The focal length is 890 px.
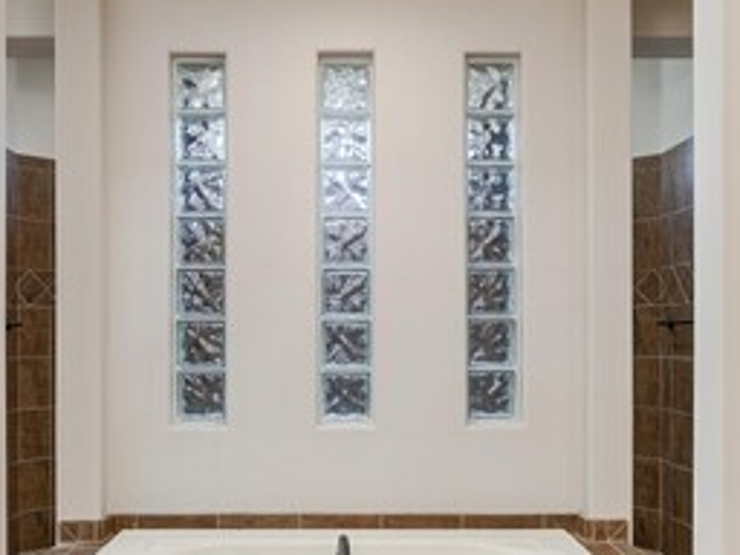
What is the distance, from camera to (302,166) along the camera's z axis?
10.9 feet

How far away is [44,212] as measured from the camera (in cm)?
356

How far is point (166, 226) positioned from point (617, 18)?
5.93ft

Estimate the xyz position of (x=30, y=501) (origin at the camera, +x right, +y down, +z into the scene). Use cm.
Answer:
(-127, 84, 324)

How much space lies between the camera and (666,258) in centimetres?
345

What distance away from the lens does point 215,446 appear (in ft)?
10.7

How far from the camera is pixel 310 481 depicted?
10.7ft

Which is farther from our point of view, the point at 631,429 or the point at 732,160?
the point at 631,429

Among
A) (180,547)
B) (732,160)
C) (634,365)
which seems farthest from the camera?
(634,365)

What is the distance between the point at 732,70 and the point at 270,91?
189 centimetres

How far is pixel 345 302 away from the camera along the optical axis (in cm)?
337

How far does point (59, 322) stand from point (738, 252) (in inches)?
90.4

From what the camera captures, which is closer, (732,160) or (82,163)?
(732,160)

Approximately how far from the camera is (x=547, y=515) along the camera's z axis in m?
3.27

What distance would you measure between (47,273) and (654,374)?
2.42m

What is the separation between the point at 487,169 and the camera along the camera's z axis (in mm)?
3408

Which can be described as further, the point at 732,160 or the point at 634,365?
the point at 634,365

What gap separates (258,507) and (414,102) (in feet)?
5.29

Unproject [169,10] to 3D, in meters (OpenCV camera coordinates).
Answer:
(-0.75, -0.98, 3.35)

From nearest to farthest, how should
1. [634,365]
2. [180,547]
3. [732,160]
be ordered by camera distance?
[732,160], [180,547], [634,365]

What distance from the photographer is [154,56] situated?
10.9ft

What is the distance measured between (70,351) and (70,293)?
21 centimetres

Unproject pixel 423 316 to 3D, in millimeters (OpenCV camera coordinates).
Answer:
(196, 152, 3322)
